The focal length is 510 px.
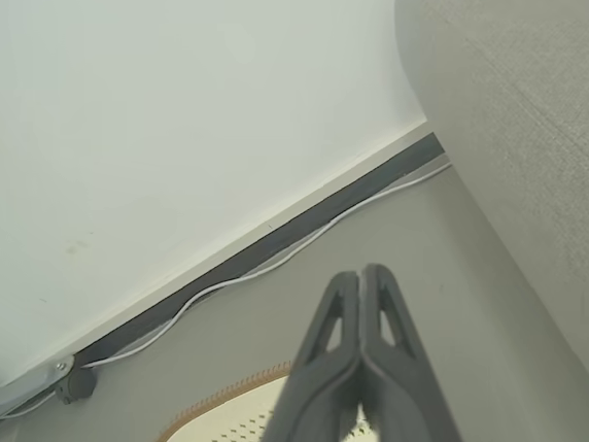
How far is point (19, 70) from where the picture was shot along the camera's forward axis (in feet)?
2.107

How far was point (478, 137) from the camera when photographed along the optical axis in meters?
0.311

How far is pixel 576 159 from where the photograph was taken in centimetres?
21.8

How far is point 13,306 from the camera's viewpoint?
2.909ft

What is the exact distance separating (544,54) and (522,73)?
0.047 ft

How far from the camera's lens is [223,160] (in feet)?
2.487

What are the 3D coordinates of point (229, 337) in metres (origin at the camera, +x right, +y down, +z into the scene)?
(-0.103, 0.184, 0.813)

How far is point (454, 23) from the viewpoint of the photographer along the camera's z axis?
13.39 inches

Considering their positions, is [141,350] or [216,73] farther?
[141,350]

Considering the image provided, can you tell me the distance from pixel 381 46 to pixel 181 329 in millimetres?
569

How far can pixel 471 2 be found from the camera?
0.328 meters

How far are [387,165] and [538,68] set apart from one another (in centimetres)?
53.6

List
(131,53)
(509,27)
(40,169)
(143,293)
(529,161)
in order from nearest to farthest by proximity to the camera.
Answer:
(529,161), (509,27), (131,53), (40,169), (143,293)

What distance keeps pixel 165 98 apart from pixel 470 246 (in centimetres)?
44.0

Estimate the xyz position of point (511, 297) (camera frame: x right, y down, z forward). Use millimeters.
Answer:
(248, 87, 556)

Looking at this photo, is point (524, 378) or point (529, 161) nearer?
point (529, 161)

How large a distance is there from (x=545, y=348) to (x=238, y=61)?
501 millimetres

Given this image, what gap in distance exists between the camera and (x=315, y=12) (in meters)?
0.636

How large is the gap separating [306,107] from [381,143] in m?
0.133

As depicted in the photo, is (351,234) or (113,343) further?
(113,343)

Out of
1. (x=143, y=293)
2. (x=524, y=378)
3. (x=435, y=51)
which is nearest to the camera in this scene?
(x=435, y=51)

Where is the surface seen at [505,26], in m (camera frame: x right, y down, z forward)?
(0.122, -0.114, 0.286)

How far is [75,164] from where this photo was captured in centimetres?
73.2
